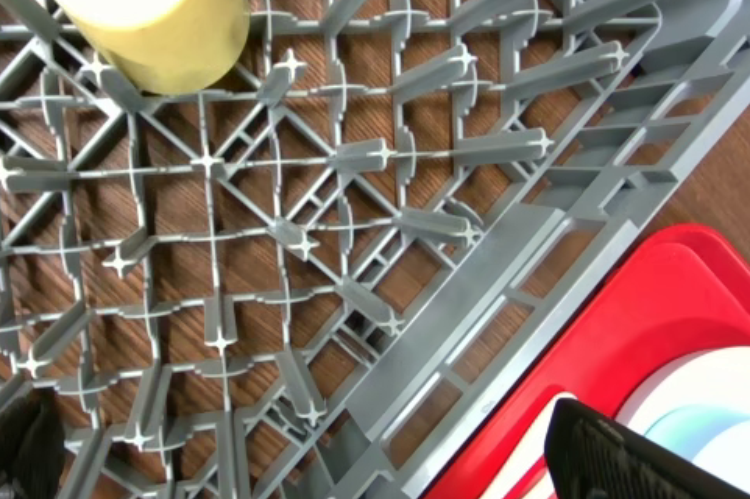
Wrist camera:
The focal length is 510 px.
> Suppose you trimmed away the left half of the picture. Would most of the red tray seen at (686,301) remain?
yes
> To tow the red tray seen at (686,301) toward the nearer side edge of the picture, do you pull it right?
yes
